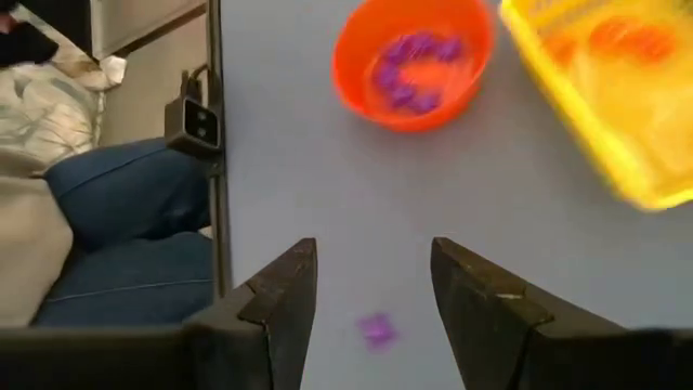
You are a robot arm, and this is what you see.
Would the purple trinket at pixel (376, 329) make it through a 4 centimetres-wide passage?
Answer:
yes
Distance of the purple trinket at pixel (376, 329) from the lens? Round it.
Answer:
approximately 26 centimetres
